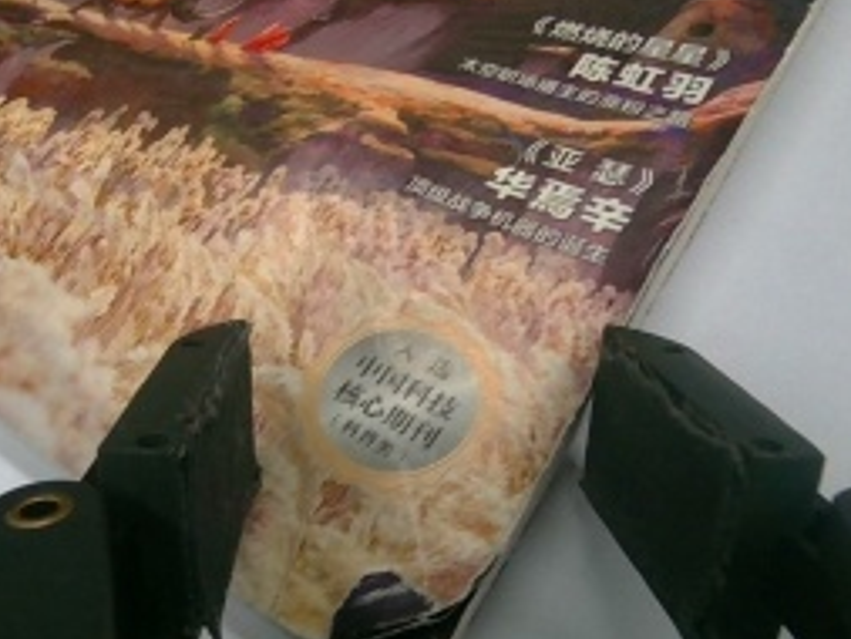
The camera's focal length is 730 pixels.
From this photo, how wide is the round silver seal? Approximately 0.8 inches
In terms of depth, which comes first from the camera: the round silver seal or the book? The round silver seal
